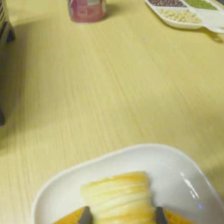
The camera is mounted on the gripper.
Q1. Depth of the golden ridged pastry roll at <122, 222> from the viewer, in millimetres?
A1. About 121 millimetres.

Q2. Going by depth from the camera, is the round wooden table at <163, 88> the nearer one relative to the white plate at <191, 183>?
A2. No.

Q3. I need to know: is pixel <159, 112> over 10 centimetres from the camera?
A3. Yes.

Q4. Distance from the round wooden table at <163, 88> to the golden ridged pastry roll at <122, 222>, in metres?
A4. About 0.163 metres.

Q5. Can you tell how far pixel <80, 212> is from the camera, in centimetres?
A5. About 13.2 centimetres.

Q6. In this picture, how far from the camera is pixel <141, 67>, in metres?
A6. About 0.253 metres.

